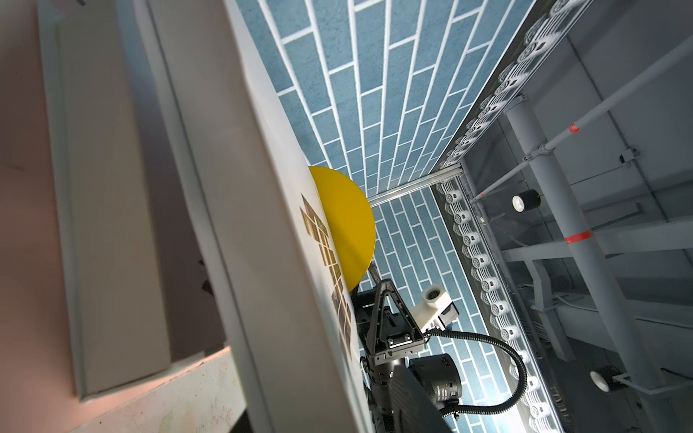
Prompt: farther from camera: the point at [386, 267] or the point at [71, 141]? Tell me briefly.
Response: The point at [386, 267] is deeper.

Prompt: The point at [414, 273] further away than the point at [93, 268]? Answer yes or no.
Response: yes

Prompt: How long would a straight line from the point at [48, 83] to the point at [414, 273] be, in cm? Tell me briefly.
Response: Looks like 91.8 centimetres.

